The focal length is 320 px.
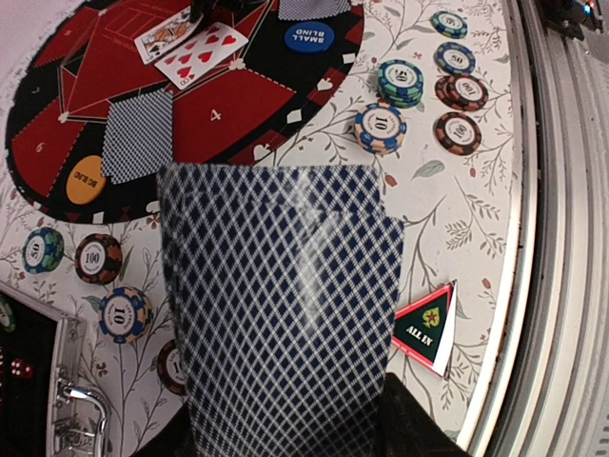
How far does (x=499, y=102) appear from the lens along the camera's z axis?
24.9 cm

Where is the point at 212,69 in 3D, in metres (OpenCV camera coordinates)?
(-0.085, -0.146, 0.276)

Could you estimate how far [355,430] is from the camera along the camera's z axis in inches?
2.87

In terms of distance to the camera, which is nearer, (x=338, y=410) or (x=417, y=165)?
(x=338, y=410)

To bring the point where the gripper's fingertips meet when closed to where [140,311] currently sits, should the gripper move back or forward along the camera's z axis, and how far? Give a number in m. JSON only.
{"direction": "forward", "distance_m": 0.102}

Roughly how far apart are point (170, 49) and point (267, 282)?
32.7 cm

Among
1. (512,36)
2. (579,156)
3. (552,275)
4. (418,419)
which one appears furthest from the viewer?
(512,36)

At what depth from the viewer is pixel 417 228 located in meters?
0.220

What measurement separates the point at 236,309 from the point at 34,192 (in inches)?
12.95

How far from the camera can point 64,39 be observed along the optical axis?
0.337m

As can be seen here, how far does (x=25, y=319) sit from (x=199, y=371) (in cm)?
23.5

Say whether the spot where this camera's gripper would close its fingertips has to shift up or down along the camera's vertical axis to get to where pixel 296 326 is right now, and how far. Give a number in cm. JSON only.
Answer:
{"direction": "up", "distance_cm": 3.0}

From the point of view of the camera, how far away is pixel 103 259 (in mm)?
213

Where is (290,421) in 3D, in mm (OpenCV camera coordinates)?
(-3, 47, 68)

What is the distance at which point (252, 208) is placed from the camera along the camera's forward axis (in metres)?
0.063

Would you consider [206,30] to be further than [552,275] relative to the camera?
Yes

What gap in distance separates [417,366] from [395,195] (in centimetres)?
12.1

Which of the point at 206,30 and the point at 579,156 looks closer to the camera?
the point at 579,156

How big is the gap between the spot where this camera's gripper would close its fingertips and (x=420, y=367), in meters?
0.132

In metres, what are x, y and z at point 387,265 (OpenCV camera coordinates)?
(0.019, 0.009, 0.071)

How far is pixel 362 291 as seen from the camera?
0.229 feet

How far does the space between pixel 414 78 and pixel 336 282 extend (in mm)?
234

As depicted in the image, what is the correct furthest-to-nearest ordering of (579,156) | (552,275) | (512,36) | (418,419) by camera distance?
(512,36) → (579,156) → (552,275) → (418,419)

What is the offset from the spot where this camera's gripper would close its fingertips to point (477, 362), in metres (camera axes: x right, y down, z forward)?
(0.120, 0.043, 0.094)

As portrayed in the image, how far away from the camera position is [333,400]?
71mm

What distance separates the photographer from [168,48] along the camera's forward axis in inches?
11.52

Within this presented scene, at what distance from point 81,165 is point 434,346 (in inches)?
13.03
